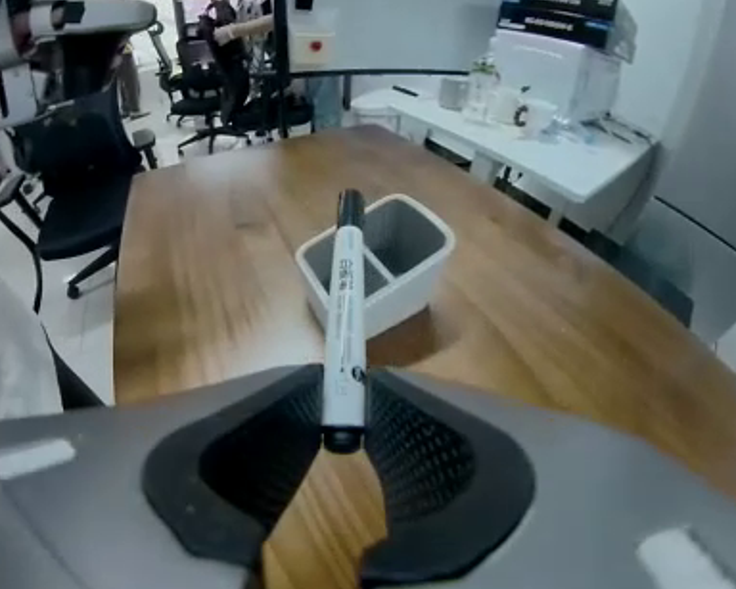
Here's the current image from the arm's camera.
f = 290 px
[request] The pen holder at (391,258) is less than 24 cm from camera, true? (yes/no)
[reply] no
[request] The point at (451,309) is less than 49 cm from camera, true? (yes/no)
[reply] yes
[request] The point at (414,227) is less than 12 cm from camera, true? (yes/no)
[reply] no
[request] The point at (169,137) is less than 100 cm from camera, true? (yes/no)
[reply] no
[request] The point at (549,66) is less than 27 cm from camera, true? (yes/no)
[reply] no
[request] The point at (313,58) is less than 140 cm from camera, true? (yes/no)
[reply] yes
